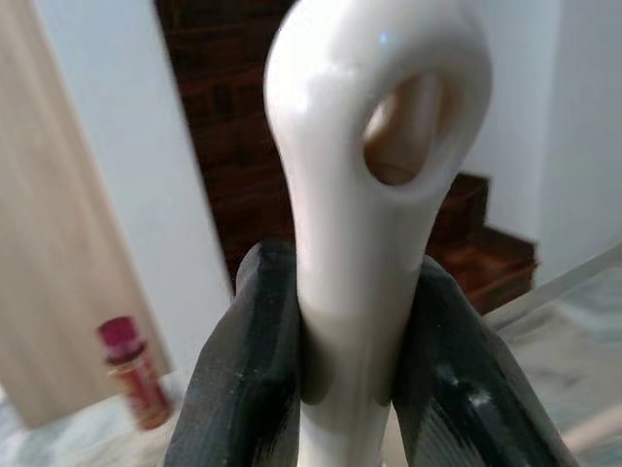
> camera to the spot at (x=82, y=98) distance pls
565 millimetres
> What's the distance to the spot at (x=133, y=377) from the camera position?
930 millimetres
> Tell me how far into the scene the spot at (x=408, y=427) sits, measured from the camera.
70 millimetres
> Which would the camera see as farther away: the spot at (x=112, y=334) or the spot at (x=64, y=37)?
the spot at (x=112, y=334)
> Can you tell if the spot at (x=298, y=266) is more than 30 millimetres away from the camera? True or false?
true
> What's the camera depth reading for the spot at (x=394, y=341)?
70 millimetres
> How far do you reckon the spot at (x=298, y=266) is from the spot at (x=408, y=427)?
35 millimetres
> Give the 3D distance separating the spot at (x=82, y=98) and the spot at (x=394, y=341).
639 millimetres
